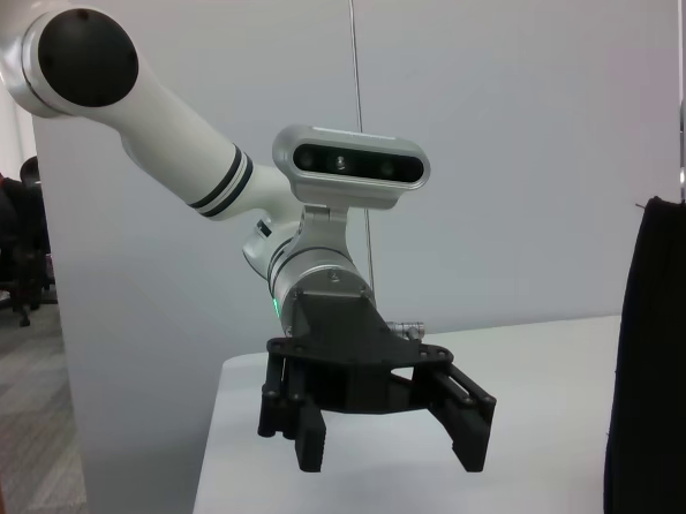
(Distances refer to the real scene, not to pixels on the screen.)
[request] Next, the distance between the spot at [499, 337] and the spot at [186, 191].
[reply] Roughly 18.4 inches in a straight line.
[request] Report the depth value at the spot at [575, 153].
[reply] It's 34.7 inches away.
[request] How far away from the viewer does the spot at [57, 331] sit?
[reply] I'd estimate 139.0 inches.
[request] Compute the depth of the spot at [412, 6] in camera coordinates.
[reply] Its depth is about 32.7 inches.
